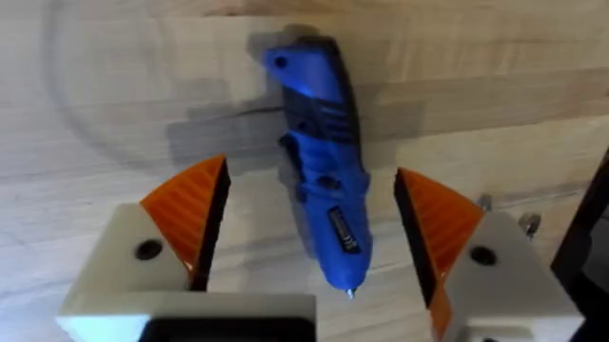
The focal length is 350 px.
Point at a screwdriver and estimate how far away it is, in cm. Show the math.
Location: (324, 166)
Endpoints: (293, 173), (361, 160)
Span in the image = sqrt((361 - 293)**2 + (173 - 160)**2) = 69 px
Actual span ~ 4.8 cm
Distance = focal length * actual span / span in the image = 350 * 4.8 / 69 = 24.3 cm
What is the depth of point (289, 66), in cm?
19.8
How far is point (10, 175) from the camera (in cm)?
21.2
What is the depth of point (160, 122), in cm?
22.3
